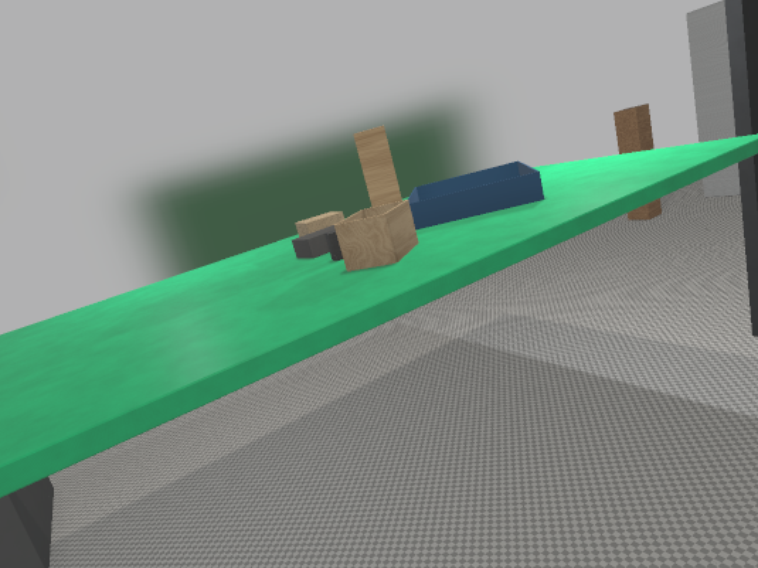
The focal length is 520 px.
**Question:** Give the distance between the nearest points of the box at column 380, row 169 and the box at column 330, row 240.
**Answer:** 14.6 cm

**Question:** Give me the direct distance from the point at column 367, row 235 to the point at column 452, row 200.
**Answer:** 30.6 cm

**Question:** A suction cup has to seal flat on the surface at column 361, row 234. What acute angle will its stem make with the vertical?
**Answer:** 90 degrees

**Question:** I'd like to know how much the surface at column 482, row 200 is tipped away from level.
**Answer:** 90 degrees

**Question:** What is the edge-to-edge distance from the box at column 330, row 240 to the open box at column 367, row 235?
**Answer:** 4.9 cm

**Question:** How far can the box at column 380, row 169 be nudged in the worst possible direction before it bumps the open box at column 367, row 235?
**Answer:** 14.1 cm

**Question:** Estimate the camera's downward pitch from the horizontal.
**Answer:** 14 degrees

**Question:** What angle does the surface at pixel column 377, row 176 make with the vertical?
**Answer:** 0 degrees

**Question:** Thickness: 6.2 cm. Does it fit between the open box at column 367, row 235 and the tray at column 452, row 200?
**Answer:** yes

